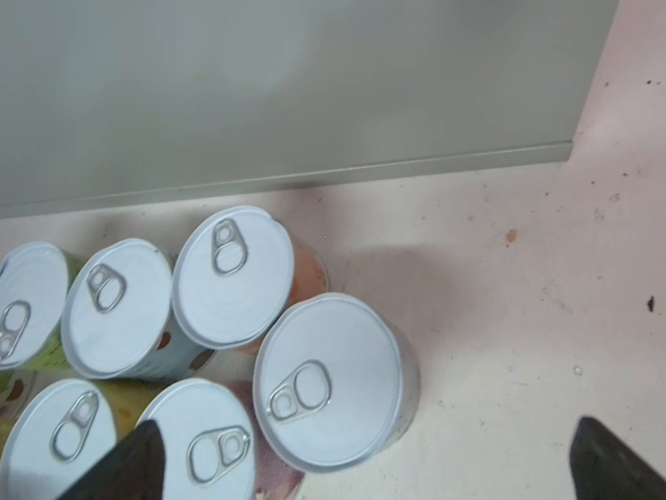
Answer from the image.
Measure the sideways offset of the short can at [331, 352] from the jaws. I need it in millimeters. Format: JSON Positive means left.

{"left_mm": 12}

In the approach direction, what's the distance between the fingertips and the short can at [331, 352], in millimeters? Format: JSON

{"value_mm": 95}

